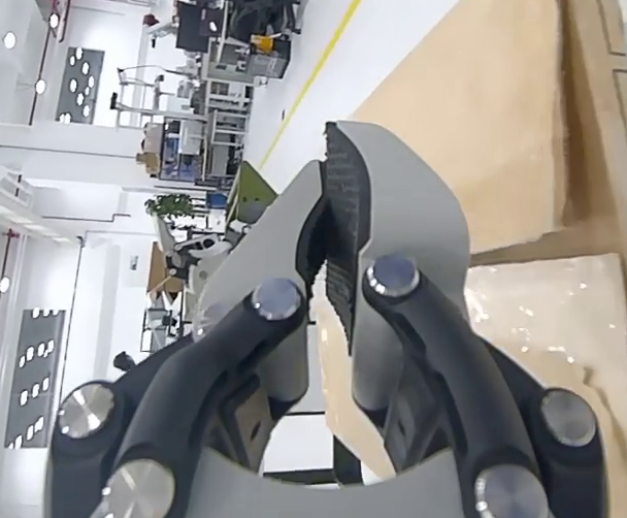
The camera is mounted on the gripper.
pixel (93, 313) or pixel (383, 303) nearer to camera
Pixel (383, 303)
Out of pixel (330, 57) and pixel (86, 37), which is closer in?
Pixel (330, 57)
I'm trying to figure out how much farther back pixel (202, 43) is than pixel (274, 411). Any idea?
12.7ft
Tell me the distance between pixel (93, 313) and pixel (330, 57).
17.3ft
